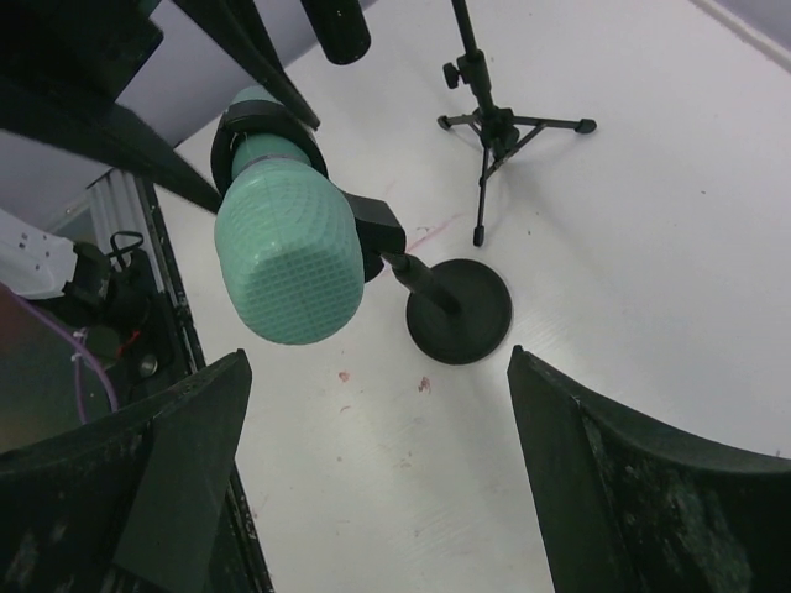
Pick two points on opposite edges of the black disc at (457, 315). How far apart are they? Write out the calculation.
Real size ≈ 11.0 cm
Edge pixels: (428, 354), (493, 270)
Size in the image = √((493 - 428)² + (354 - 270)²) = 106 px
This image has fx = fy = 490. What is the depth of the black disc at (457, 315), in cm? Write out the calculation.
Depth = focal length × real size / size in the image = 490 × 11.0 / 106 = 50.8 cm
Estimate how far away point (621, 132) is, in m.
0.51
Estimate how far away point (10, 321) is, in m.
0.76
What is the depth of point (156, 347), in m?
0.63
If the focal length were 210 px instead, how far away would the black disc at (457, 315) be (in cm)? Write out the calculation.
Depth = focal length × real size / size in the image = 210 × 11.0 / 106 = 21.8 cm
